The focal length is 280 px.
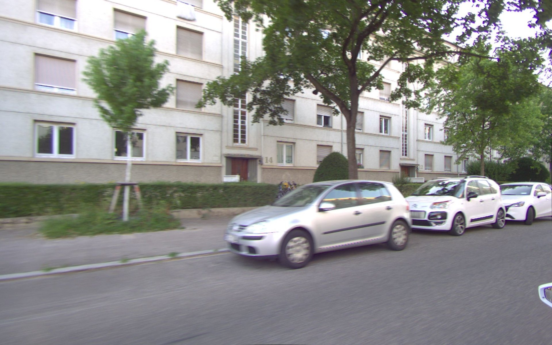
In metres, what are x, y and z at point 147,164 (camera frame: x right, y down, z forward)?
(-7.22, -0.56, 15.65)

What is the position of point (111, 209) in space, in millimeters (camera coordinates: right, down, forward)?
(-4657, 930, 7928)

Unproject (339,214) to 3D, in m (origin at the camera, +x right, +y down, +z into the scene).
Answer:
(1.13, 0.72, 5.24)

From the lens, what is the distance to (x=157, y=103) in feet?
28.1

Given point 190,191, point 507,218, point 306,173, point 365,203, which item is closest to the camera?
point 365,203

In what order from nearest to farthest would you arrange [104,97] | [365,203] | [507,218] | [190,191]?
[365,203] < [104,97] < [190,191] < [507,218]

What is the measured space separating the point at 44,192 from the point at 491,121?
2270cm

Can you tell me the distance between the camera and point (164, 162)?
16.1 metres

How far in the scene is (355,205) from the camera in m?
5.51

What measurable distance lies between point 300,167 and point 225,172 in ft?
18.7

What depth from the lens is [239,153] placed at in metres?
18.2

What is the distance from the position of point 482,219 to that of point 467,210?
995 millimetres

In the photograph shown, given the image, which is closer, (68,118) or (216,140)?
(68,118)

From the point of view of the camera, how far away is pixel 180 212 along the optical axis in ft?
31.7

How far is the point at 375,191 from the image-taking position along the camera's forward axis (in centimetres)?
609

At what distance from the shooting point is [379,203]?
5.80m

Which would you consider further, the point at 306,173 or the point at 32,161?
the point at 306,173

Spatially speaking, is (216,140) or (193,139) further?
(193,139)

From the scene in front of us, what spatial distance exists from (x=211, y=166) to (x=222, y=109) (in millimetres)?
3577

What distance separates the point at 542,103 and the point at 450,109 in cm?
1504

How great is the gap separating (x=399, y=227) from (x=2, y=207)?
10.0 m

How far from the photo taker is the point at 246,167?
19.4 metres

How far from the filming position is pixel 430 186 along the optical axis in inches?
390
